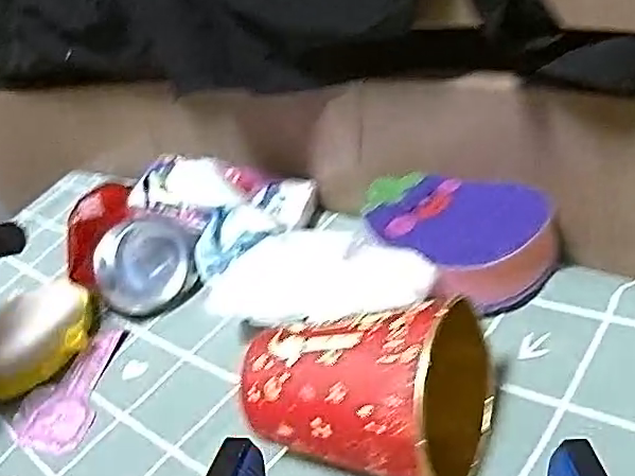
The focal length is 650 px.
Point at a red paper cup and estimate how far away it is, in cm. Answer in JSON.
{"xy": [385, 395], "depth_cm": 21.3}
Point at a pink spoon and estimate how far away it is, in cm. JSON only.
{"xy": [55, 419], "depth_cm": 31.8}
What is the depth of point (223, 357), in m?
0.332
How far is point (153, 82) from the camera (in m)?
0.449
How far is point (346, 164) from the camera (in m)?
0.388
